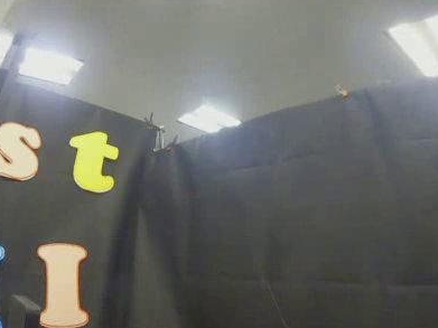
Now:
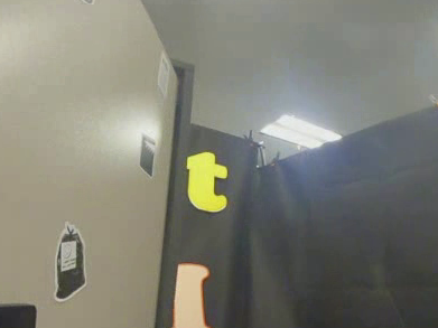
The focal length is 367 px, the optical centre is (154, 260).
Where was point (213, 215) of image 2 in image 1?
[98, 196]
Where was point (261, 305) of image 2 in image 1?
[142, 292]
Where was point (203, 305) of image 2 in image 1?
[78, 287]
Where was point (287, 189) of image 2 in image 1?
[178, 173]
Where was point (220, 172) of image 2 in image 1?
[110, 153]
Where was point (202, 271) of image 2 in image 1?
[79, 252]
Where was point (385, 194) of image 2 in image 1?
[276, 181]
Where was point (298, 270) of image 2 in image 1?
[182, 257]
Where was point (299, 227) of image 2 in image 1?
[186, 213]
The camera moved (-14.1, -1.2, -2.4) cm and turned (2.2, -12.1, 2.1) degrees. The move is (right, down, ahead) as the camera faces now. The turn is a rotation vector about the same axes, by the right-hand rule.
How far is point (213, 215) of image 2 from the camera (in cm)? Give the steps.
In image 1: (98, 196)
Lens distortion: too large to triangulate
Estimated depth ≈ 125.5 cm
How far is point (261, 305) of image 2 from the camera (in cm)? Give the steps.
In image 1: (142, 292)
Lens distortion: too large to triangulate
Estimated depth ≈ 116.0 cm
